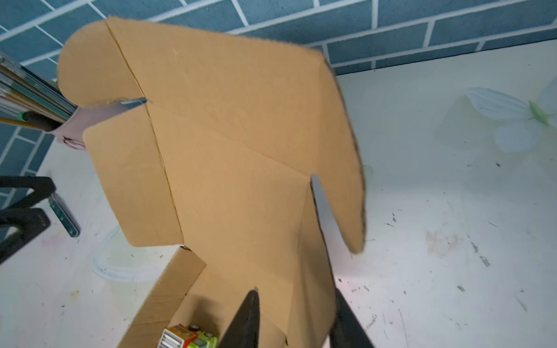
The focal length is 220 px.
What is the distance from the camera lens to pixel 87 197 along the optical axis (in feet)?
1.452

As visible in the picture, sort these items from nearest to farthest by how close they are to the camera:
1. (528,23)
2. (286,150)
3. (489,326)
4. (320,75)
(320,75) < (286,150) < (489,326) < (528,23)

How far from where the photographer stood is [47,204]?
0.484m

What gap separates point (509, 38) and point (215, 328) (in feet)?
1.569

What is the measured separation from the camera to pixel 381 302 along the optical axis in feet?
0.685

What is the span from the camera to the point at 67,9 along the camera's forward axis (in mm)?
313

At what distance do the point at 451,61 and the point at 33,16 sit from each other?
576 mm

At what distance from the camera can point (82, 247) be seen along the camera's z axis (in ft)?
1.309

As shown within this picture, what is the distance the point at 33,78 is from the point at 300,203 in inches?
14.82

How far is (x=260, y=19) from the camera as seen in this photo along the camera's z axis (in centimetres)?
27.7

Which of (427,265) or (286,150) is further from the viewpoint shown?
(427,265)

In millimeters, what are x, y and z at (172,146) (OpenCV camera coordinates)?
(-80, -19, 169)

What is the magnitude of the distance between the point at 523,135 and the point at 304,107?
0.281m

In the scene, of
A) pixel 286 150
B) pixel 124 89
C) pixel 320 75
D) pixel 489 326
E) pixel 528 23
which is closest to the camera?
pixel 320 75

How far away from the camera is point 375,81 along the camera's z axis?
0.297 meters

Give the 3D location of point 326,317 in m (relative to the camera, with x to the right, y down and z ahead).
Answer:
(0.018, 0.049, 0.078)

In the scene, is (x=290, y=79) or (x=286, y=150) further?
(x=286, y=150)

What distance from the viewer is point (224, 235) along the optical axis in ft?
0.600

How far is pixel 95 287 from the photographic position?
35.4 centimetres

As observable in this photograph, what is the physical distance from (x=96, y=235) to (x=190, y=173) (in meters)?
0.351

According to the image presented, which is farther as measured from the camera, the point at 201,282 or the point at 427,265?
the point at 201,282

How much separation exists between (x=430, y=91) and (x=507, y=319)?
0.232m

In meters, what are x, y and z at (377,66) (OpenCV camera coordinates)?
(0.147, -0.148, 0.314)
